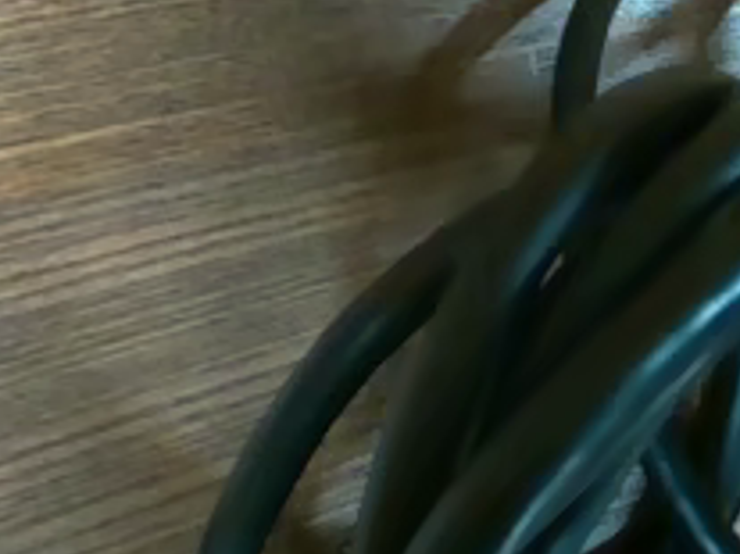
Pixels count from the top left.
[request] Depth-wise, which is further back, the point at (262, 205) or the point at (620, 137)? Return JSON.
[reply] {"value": "point at (262, 205)"}
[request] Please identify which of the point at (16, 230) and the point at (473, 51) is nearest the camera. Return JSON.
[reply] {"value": "point at (16, 230)"}
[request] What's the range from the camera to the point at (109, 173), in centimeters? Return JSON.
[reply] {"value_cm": 13.6}
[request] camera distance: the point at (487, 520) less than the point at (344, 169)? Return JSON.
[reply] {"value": true}
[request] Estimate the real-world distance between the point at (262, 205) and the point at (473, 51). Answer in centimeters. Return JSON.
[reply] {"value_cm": 3.5}
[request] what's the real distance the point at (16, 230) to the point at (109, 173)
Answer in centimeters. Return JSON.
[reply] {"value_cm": 1.2}
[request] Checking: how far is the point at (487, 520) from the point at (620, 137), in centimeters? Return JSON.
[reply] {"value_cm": 4.0}
